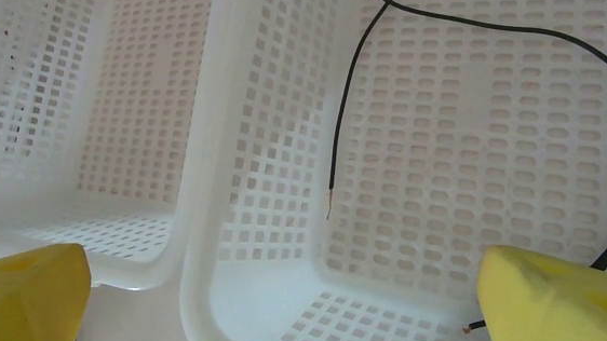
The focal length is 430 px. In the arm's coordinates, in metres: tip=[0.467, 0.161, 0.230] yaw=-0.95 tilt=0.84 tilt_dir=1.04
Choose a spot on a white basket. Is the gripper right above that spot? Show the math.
White basket: pixel (485, 136)
Going straight down, the gripper lands at: (412, 246)
Gap right in the picture ≈ 0.050 m
Gap up in the picture ≈ 0.067 m
Picture right, in the arm's axes = (cos(yaw), sin(yaw)) = (cos(-0.95), sin(-0.95)) = (0.582, -0.813)
Picture up, in the arm's axes = (-sin(yaw), cos(yaw)) = (0.813, 0.582)
Move = gap right * picture right + gap up * picture up = 0.050 * (0.582, -0.813) + 0.067 * (0.813, 0.582) = (0.084, -0.002) m
Target = tip + move = (0.467, 0.161) + (0.084, -0.002) = (0.551, 0.159) m
Distance to move = sqrt(0.084^2 + (-0.002)^2) = 0.084 m
Lined up (within 0.02 m)? 0.084 >= 0.02, so no
